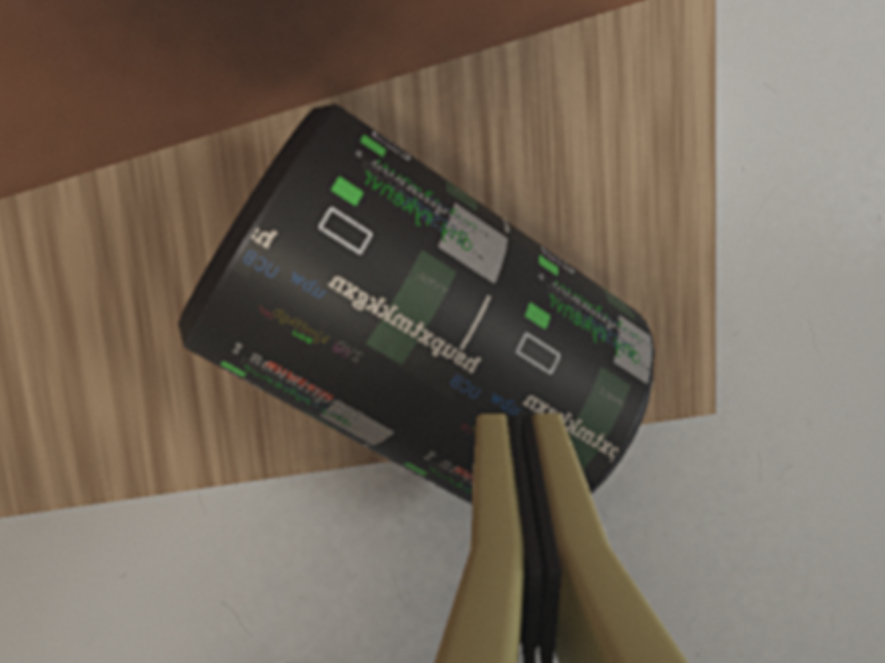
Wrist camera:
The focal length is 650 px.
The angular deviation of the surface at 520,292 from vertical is 57°.
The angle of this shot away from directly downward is 16°.
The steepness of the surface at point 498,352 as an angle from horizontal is 8°.
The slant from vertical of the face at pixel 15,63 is 0°.
